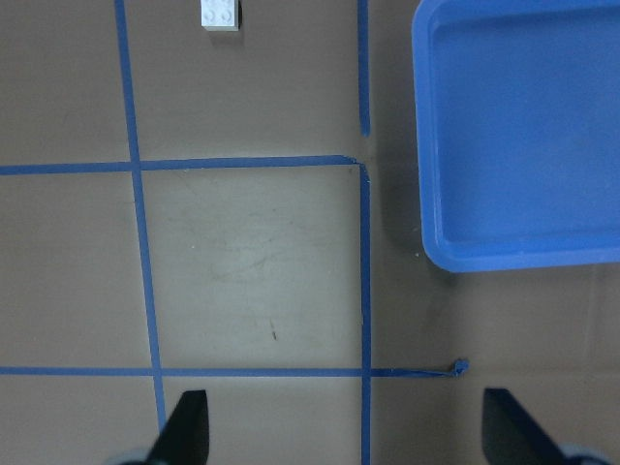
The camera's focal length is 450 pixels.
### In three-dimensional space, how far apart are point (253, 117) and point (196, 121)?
57 millimetres.

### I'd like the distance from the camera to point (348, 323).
471 millimetres.

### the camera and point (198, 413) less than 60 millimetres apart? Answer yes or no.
No.

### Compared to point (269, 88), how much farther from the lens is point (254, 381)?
65 millimetres.

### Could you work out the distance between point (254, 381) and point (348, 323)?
124 millimetres.

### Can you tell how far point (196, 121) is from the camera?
438 millimetres.

